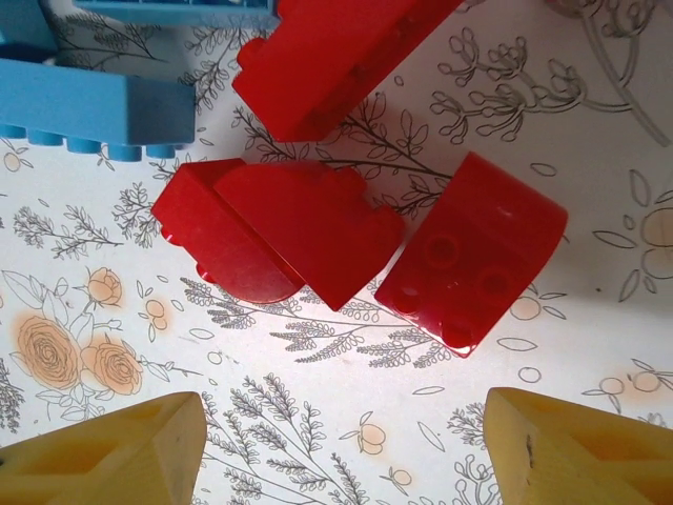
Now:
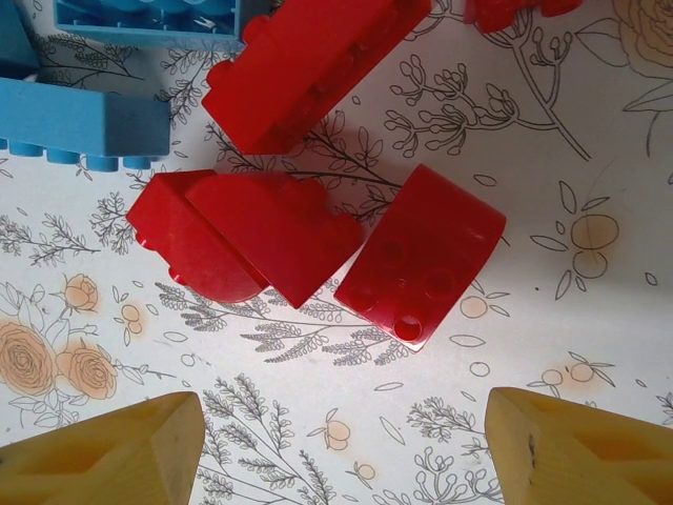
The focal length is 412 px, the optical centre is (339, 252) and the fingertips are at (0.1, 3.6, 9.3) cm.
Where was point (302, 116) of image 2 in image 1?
[340, 99]
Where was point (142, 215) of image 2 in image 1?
[167, 207]
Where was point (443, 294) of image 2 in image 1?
[497, 296]
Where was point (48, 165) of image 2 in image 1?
[69, 155]
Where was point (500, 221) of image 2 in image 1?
[561, 216]
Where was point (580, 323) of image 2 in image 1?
[648, 328]
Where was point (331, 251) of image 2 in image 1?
[371, 248]
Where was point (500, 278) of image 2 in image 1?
[556, 277]
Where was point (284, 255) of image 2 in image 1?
[322, 252]
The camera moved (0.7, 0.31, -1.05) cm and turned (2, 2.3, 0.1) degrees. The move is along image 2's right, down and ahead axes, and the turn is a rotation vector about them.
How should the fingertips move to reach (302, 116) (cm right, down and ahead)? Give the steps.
In image 1: (340, 99)
Lens distortion: small
With the camera's turn undone = (340, 99) rotated by (-2, -2.3, -0.1) degrees = (323, 115)
Parallax in x = 323 - 302 = 21 px
Pixels from centre = 323 - 339 = -16 px
Depth = (focal length × move right - pixels from centre × move ahead) / parallax = (412 × 0.7 - (-16) × (-1.05)) / 21 = (288.4 - 16.8) / 21 = 271.6 / 21 = 12.9 cm
Right of the camera = (x - centre x) × depth / focal length = (302 - 339) × 12.9 / 412 = -1.2 cm
Down from the camera = (y - centre y) × depth / focal length = (116 - 252) × 12.9 / 412 = -4.3 cm
From the fingertips = (right, down, depth) - fingertips = (-1.2, -4.3, 12.9) - (0.1, 3.6, 9.3) = (-1.3, -7.9, 3.6) cm
If I closed now, would that point be between the fingertips? no
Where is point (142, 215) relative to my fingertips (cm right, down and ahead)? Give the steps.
In image 1: (167, 207)
Lens distortion: small
With the camera's turn undone = (167, 207) rotated by (-2, -2.3, -0.1) degrees = (148, 221)
Parallax in x = 148 - 142 = 6 px, too small to triangulate
Depth ≈ 12.5 cm
Right of the camera = (x - centre x) × depth / focal length = (142 - 339) × 12.5 / 412 = -6.0 cm
Down from the camera = (y - centre y) × depth / focal length = (215 - 252) × 12.5 / 412 = -1.1 cm
From the fingertips = (right, down, depth) - fingertips = (-6.0, -1.1, 12.5) - (0.1, 3.6, 9.3) = (-6.1, -4.7, 3.2) cm
If I closed now, would that point be between the fingertips? no
